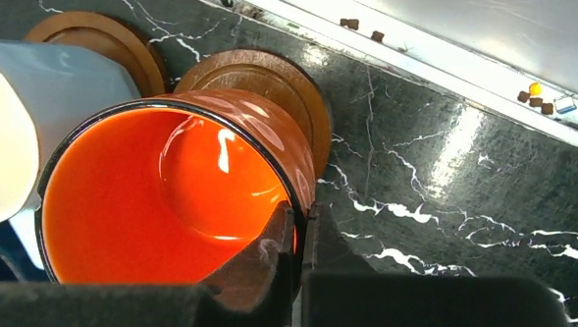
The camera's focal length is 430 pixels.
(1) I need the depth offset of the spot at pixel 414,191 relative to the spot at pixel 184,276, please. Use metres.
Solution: The spot at pixel 414,191 is 0.103m farther back.
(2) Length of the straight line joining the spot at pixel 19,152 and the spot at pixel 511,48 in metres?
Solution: About 0.296m apart.
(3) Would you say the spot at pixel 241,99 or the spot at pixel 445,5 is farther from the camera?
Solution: Looks like the spot at pixel 445,5.
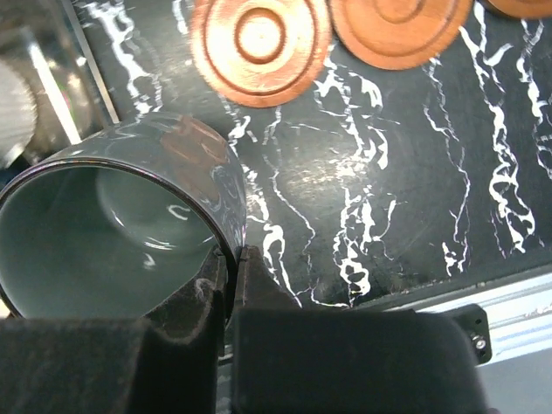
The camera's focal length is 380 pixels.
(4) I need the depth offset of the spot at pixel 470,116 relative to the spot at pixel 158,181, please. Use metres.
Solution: The spot at pixel 470,116 is 0.222m farther back.
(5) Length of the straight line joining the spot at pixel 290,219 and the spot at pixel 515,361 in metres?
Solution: About 0.301m apart.
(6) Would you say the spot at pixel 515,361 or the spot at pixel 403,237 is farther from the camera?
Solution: Looks like the spot at pixel 515,361.
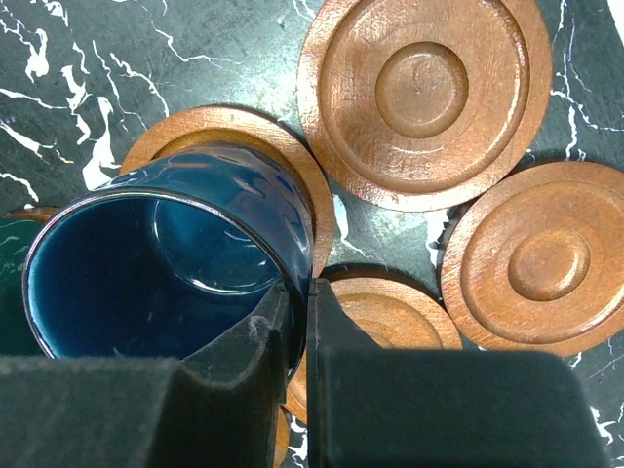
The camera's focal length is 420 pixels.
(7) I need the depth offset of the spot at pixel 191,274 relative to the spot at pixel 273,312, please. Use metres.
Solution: The spot at pixel 191,274 is 0.092m farther back.
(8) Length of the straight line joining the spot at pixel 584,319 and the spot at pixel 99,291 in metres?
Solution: About 0.231m apart.
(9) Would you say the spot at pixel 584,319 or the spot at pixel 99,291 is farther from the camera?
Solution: Looks like the spot at pixel 584,319.
